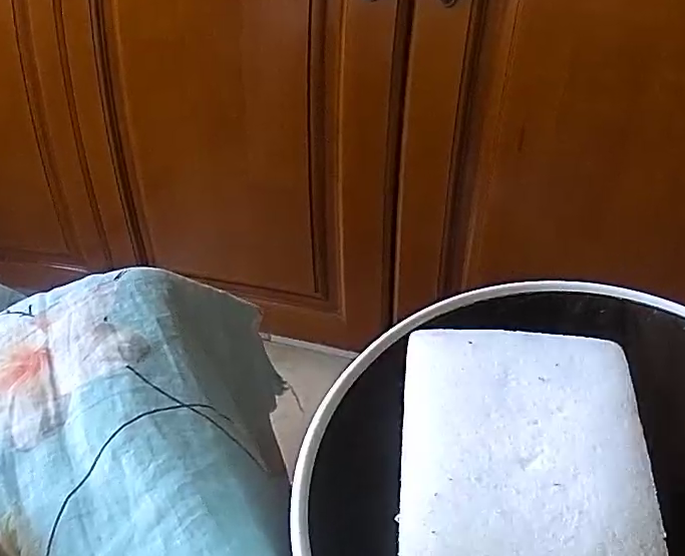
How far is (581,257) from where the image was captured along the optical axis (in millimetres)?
546

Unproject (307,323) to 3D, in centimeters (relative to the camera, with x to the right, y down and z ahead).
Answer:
(-4.2, 5.3, 75.0)

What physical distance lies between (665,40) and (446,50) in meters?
0.173

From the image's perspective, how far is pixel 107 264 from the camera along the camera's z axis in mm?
851

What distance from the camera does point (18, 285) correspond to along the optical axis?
990 millimetres

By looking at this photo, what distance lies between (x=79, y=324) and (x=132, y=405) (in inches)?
2.44

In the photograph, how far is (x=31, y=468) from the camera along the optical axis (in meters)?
0.221

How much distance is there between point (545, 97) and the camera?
0.479m

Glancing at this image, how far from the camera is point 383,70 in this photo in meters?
0.529

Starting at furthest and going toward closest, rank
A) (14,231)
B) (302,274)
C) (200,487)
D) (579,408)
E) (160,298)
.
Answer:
1. (14,231)
2. (302,274)
3. (160,298)
4. (200,487)
5. (579,408)

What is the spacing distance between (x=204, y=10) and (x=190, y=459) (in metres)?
0.479

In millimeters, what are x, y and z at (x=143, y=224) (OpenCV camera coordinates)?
(-256, -78, 770)

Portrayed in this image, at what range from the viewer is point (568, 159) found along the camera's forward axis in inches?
19.71

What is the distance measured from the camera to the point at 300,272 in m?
0.708

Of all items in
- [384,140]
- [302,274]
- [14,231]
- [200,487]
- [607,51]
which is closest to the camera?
[200,487]

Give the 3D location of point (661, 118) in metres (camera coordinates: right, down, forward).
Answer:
(0.240, -0.140, 0.443)

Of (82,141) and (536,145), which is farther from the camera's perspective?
(82,141)

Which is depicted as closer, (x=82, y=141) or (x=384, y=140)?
(x=384, y=140)

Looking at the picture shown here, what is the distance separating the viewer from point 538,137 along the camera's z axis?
1.649ft

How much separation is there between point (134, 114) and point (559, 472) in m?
0.674

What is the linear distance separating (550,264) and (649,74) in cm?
21.0

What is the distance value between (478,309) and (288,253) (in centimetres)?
47.0
